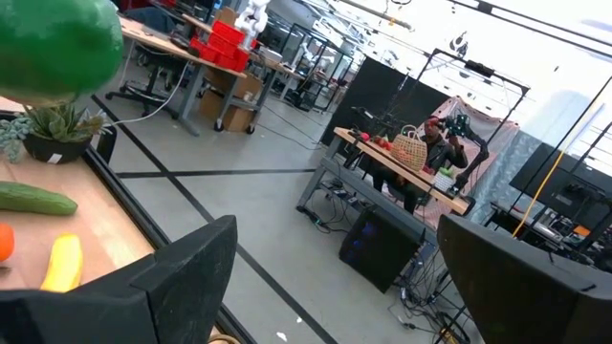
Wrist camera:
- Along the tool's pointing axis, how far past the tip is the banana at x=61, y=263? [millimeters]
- ~202 millimeters
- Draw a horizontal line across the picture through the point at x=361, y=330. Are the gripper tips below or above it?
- above
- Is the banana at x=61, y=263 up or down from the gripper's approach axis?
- down
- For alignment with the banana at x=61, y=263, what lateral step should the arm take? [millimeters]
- left by 300 millimeters
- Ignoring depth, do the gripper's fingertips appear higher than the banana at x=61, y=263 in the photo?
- yes
